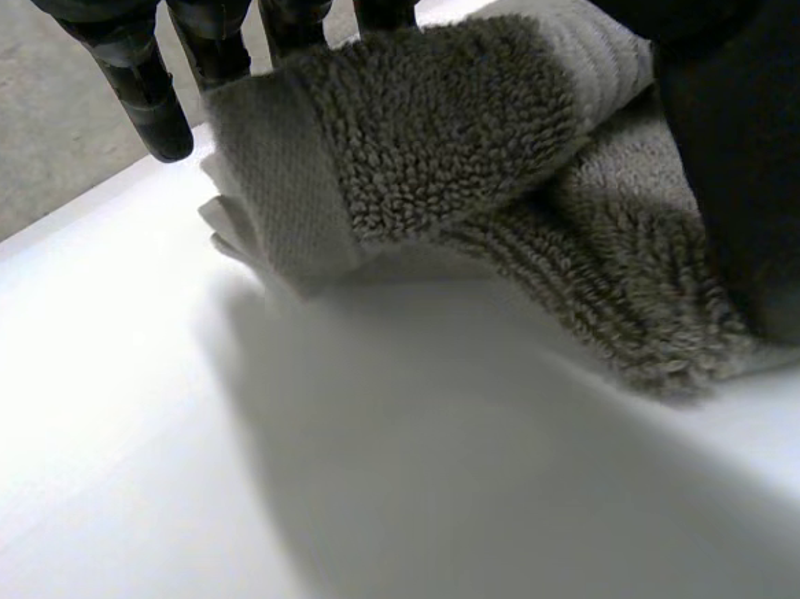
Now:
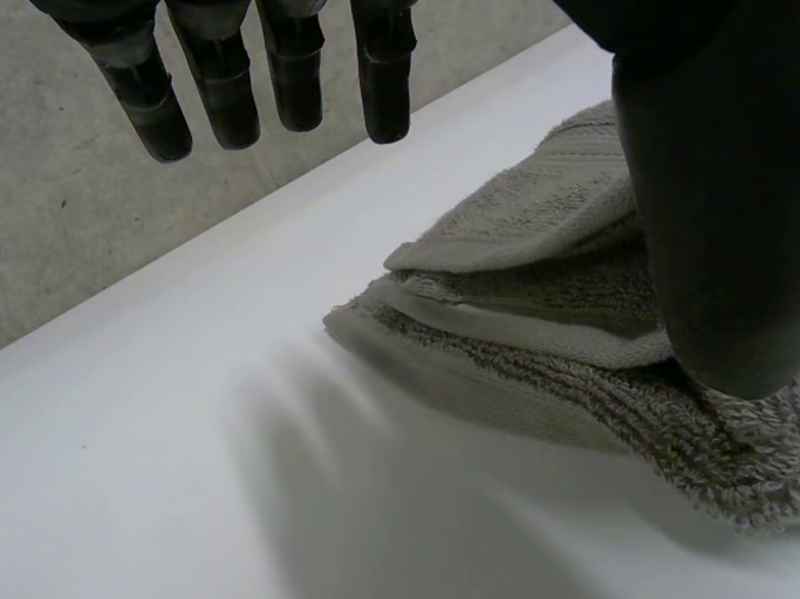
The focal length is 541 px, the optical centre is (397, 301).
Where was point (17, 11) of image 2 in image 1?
out of view
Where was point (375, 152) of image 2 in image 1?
hidden
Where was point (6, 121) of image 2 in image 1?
out of view
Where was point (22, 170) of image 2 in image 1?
out of view
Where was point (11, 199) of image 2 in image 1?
out of view
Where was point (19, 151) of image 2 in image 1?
out of view
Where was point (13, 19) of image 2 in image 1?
out of view
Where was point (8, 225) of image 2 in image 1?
out of view
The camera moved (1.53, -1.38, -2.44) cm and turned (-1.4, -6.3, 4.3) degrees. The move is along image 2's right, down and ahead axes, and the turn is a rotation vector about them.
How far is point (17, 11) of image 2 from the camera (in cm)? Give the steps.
Match in image 1: out of view, so can't triangulate
Depth ≈ 51.8 cm
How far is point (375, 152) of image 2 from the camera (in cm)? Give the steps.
Match in image 1: hidden, so can't triangulate
Depth ≈ 63.6 cm
